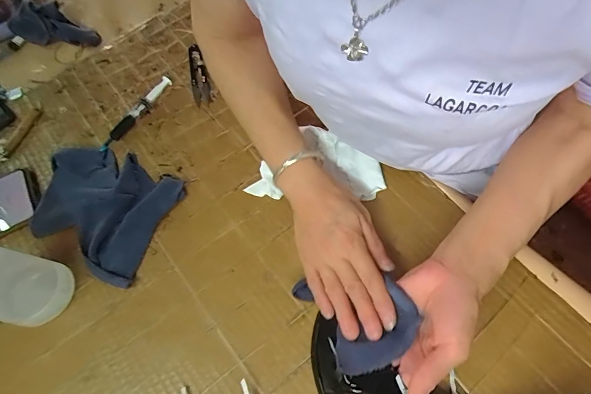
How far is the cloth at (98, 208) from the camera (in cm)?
40.9
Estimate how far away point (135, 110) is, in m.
0.457
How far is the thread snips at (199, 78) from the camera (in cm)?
49.9
